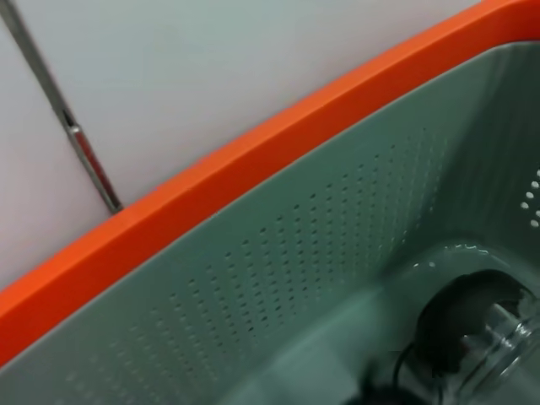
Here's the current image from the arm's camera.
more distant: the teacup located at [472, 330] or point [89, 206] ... the teacup located at [472, 330]
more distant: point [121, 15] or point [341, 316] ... point [341, 316]
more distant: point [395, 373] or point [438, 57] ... point [395, 373]
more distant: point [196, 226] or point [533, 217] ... point [533, 217]
